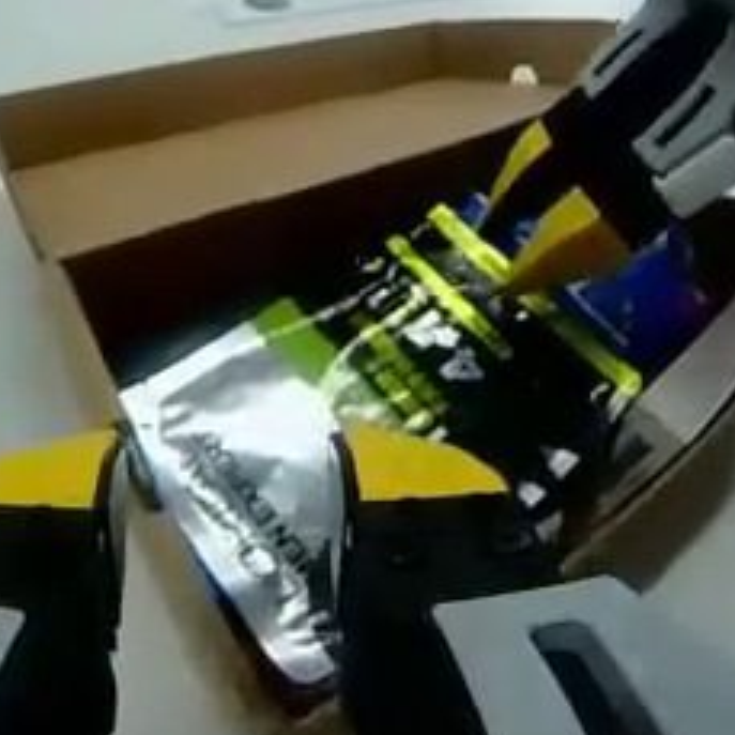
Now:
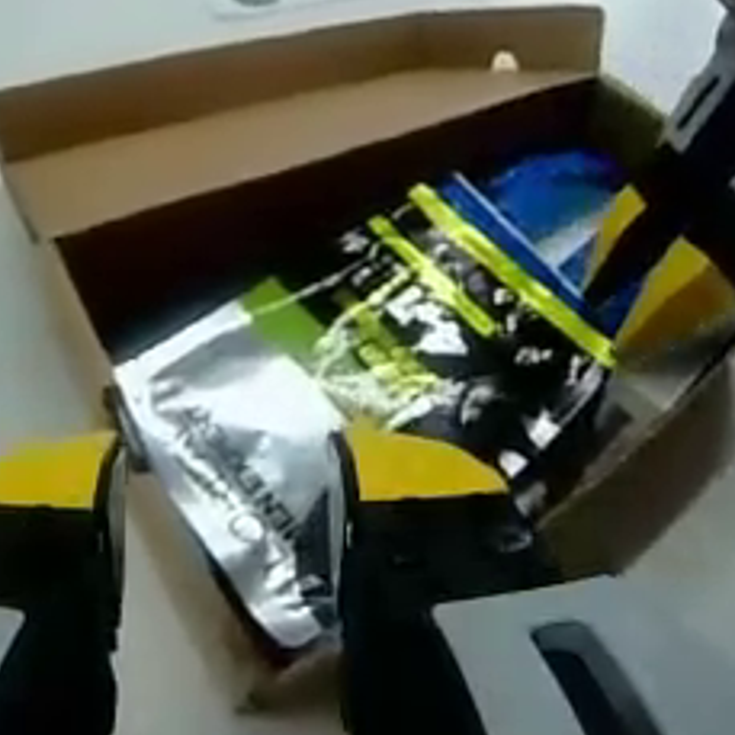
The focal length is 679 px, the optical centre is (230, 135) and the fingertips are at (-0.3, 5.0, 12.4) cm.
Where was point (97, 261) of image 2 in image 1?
[105, 282]
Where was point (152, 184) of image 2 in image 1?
[164, 199]
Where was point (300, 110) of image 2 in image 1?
[316, 121]
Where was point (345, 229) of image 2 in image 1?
[361, 249]
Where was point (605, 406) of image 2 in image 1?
[624, 435]
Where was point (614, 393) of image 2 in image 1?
[634, 422]
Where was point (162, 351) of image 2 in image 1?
[171, 375]
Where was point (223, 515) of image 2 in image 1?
[233, 546]
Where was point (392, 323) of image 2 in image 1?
[409, 347]
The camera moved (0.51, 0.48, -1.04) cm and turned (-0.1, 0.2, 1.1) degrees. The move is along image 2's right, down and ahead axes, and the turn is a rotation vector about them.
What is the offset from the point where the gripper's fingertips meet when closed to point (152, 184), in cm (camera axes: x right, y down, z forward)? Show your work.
Match in image 1: (164, 199)
Lens distortion: small
With the camera's turn undone = (164, 199) rotated by (0.1, -0.2, -1.1) degrees = (163, 199)
Parallax in y = 199 - 184 = 15 px
Pixels from centre = 199 - 135 = 64 px
Depth = (focal length × move down - pixels from centre × move ahead) / parallax = (679 × 0.48 - 64 × (-1.04)) / 15 = (325.92 - (-66.56)) / 15 = 392.48 / 15 = 26.2 cm
Right of the camera = (x - centre x) × depth / focal length = (152 - 230) × 26.2 / 679 = -3.0 cm
Down from the camera = (y - centre y) × depth / focal length = (184 - 135) × 26.2 / 679 = 1.9 cm
From the fingertips = (right, down, depth) - fingertips = (-3.0, 1.9, 26.2) - (-0.3, 5.0, 12.4) = (-2.7, -3.1, 13.8) cm
If I closed now, would that point be between the fingertips? no
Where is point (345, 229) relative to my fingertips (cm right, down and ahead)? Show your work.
Match in image 1: (361, 249)
Lens distortion: too large to triangulate
Estimated depth ≈ 27.6 cm
Right of the camera = (x - centre x) × depth / focal length = (345 - 230) × 27.6 / 679 = 4.7 cm
Down from the camera = (y - centre y) × depth / focal length = (229 - 135) × 27.6 / 679 = 3.8 cm
From the fingertips = (right, down, depth) - fingertips = (4.7, 3.8, 27.6) - (-0.3, 5.0, 12.4) = (5.0, -1.2, 15.2) cm
If I closed now, would that point be between the fingertips? no
